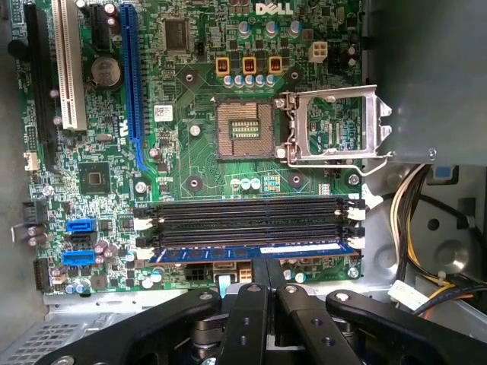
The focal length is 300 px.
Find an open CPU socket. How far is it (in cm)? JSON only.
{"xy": [244, 129], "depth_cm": 21.8}
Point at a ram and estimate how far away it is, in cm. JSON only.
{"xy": [252, 251], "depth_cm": 20.5}
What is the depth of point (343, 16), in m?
0.21
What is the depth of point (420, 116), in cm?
16.7
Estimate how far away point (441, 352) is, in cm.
7.6
